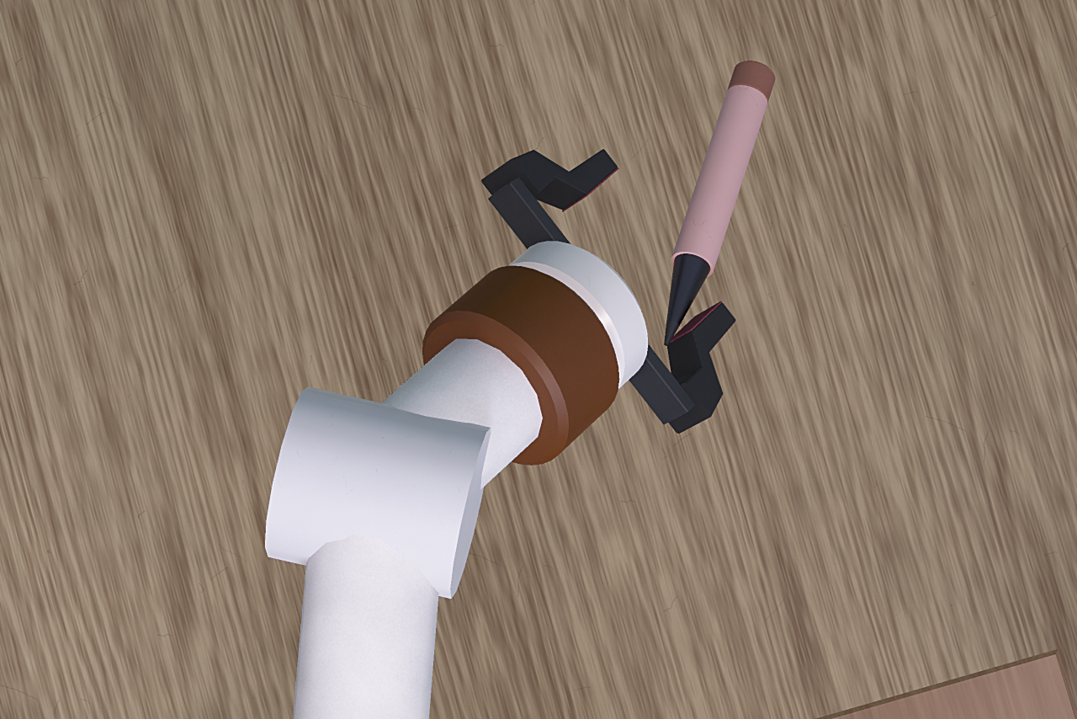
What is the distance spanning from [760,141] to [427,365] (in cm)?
96.3

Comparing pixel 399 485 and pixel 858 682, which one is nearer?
pixel 399 485

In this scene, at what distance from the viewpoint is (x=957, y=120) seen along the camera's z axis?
2219mm

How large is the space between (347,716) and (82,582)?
1.01 m

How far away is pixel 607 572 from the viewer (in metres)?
2.20

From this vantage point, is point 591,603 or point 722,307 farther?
point 591,603

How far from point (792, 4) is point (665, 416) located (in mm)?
922

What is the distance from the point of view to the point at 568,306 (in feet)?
4.26

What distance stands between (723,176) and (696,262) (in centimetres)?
4.4

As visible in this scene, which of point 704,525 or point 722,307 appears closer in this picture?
point 722,307

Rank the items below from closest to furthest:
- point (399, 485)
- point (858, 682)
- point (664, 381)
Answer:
point (399, 485), point (664, 381), point (858, 682)

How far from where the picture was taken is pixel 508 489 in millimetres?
2205

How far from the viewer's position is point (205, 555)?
7.253 ft

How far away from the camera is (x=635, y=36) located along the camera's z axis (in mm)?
2236

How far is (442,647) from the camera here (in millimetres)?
2196

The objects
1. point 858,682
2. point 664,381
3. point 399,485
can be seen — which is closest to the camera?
point 399,485

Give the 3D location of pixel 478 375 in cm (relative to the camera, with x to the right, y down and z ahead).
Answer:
(-2.3, 0.6, 128.1)

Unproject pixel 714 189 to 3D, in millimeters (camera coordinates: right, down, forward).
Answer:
(74, -71, 1394)

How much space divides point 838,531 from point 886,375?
10.9cm

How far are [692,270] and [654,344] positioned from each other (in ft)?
2.74

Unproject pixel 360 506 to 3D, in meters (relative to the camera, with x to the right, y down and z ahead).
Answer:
(-0.066, 0.055, 1.235)

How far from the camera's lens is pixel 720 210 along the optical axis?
1390 millimetres

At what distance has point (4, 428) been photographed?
2.23 m
